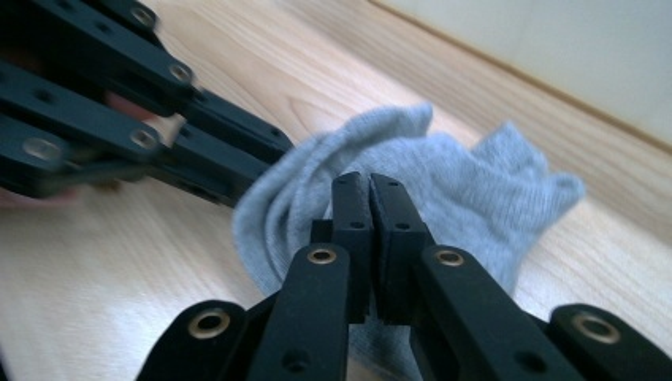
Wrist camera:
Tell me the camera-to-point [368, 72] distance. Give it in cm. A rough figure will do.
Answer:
Looks like 17 cm.
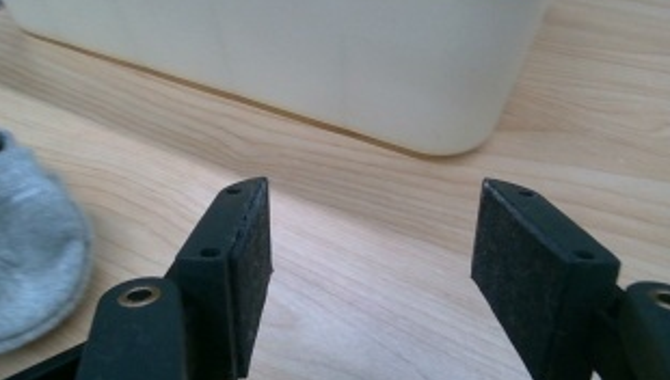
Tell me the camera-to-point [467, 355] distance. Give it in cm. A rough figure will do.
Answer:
Looks like 14 cm.
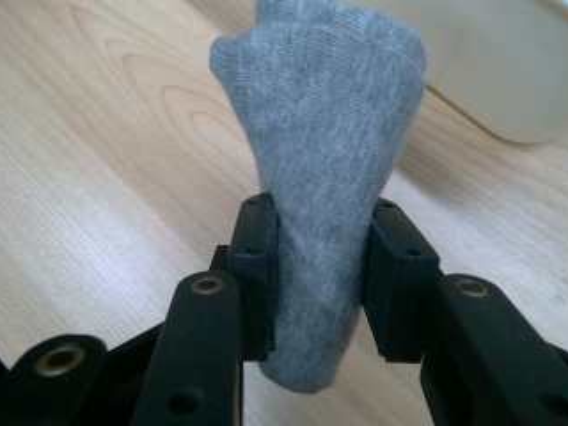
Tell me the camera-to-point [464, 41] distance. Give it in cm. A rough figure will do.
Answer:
Looks like 14 cm.
